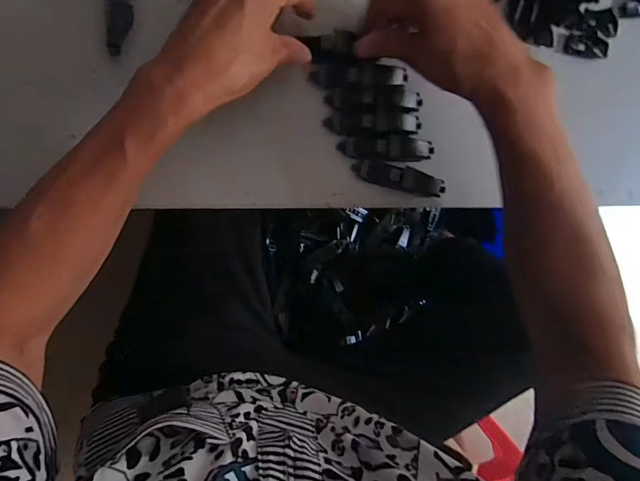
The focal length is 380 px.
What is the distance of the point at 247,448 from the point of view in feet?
0.816

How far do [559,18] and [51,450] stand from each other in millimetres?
509

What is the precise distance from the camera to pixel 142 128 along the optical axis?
0.220 metres

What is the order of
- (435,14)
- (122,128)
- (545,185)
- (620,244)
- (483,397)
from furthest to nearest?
(620,244) > (483,397) > (545,185) > (435,14) > (122,128)

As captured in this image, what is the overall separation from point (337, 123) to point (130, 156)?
0.174 m

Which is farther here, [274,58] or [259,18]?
[274,58]

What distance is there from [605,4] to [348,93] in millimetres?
262

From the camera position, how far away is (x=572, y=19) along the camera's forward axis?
0.362 m

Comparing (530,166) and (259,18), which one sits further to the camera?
(530,166)

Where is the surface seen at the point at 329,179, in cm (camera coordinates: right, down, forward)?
(0.7, -5.5, 33.7)

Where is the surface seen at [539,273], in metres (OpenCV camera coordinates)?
(0.160, 0.023, 0.296)

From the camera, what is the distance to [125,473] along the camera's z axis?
210mm

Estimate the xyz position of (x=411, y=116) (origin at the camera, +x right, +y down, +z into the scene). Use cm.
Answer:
(7.7, -10.8, 33.3)

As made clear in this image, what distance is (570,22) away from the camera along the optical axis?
0.361 meters

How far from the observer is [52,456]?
22.1 cm

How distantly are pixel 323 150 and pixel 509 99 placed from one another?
0.143 m

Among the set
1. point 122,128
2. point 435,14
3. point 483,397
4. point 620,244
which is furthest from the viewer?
point 620,244

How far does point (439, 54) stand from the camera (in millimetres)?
265

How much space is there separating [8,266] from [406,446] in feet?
0.954

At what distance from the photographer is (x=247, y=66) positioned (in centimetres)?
24.0

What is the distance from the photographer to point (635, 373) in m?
0.274

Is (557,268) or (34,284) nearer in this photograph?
(34,284)

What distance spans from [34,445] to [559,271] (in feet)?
1.131
